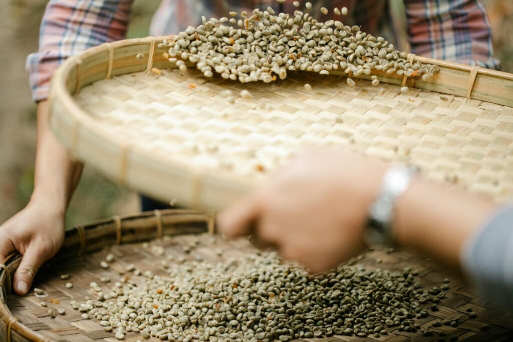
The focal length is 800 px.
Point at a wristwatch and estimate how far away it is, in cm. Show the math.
Pixel: (387, 206)
Opposite edges: (370, 244), (403, 165)
Span in the image = sqrt((403 - 370)**2 + (244 - 165)**2) = 86 px
True span ~ 6.5 cm
Distance from the camera = focal length * true span / span in the image = 800 * 6.5 / 86 = 60.5 cm
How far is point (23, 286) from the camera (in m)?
0.896
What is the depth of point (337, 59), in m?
0.893
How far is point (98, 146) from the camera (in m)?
0.663
